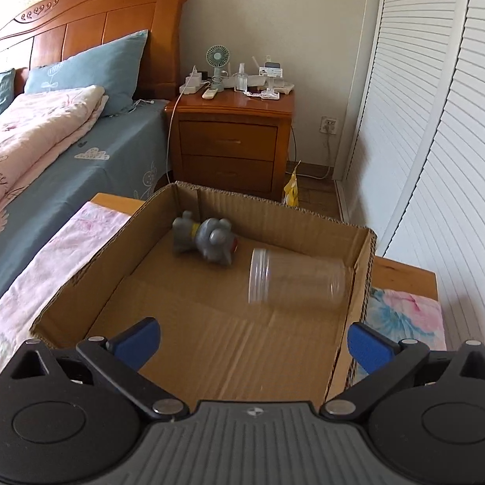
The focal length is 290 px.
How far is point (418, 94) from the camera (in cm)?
59.9
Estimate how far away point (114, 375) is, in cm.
6.5
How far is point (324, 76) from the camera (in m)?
1.146
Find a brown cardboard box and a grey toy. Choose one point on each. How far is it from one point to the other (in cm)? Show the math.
Brown cardboard box: at (224, 347), depth: about 26.3 cm
Grey toy: at (213, 237), depth: about 31.0 cm
Gap in the image plane: about 10.6 cm
Depth gap = 31.0 - 26.3 = 4.7 cm
Distance = sqrt(gap in the image plane^2 + depth gap^2) = sqrt(10.6^2 + 4.7^2) = 11.6 cm
